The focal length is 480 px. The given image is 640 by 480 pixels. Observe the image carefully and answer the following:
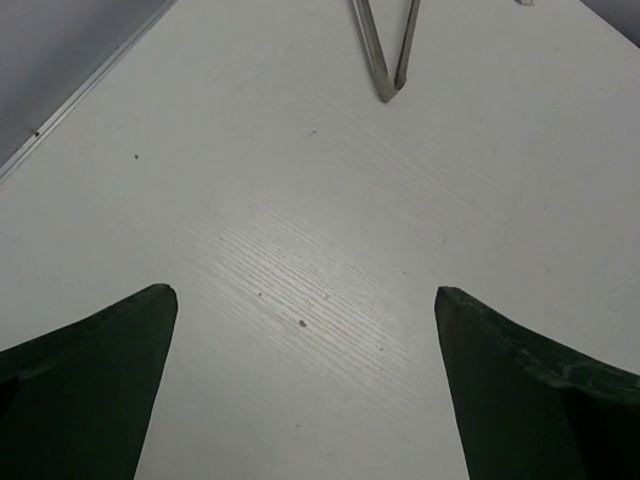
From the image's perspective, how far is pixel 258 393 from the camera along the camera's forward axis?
1.216 ft

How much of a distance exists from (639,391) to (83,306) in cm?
36.4

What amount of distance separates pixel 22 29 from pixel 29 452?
34.3 cm

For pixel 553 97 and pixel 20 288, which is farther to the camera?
pixel 553 97

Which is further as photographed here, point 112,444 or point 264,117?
point 264,117

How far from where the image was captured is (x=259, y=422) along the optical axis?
36.6 cm

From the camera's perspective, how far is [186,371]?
0.361m

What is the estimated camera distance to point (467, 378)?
0.119 meters

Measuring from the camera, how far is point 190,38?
422 millimetres

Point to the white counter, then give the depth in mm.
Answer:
[330, 214], 417 mm

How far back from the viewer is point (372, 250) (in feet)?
1.377

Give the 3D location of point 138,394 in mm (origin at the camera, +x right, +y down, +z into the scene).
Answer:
(-47, 40, 122)

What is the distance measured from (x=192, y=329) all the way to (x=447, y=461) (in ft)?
0.774

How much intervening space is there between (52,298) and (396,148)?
0.313 metres

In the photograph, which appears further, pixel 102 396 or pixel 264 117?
pixel 264 117

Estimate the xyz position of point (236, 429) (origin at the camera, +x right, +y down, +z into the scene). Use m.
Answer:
(-0.063, 0.144, 0.361)

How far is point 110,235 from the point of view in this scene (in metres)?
0.370

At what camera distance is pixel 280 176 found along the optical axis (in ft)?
1.358
